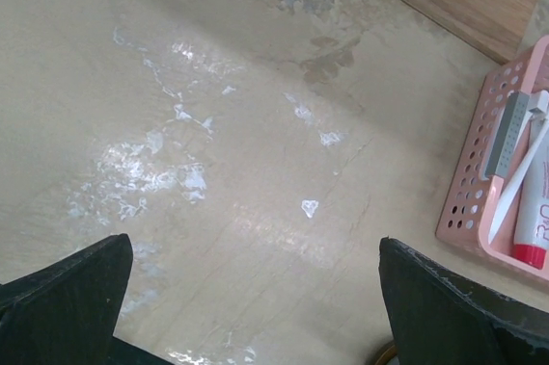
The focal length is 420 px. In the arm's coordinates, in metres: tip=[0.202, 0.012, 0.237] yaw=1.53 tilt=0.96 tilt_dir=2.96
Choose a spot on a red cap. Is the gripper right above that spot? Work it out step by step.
Red cap: pixel (535, 253)
Spot straight below the gripper: (213, 229)
Offset right in the picture: about 0.315 m
Offset up in the picture: about -0.022 m
Picture right, in the arm's axes = (cos(yaw), sin(yaw)) = (cos(1.53), sin(1.53)) = (0.041, 0.999)
Picture up, in the arm's axes = (-sin(yaw), cos(yaw)) = (-0.999, 0.041)
Move = offset right * picture right + offset up * picture up = 0.315 * (0.041, 0.999) + (-0.022) * (-0.999, 0.041) = (0.035, 0.314) m
Goal = tip + move = (0.202, 0.012) + (0.035, 0.314) = (0.237, 0.326) m
Length of the move = sqrt(0.035^2 + 0.314^2) = 0.316 m
Lined up (within 0.02 m)? 0.316 >= 0.02, so no
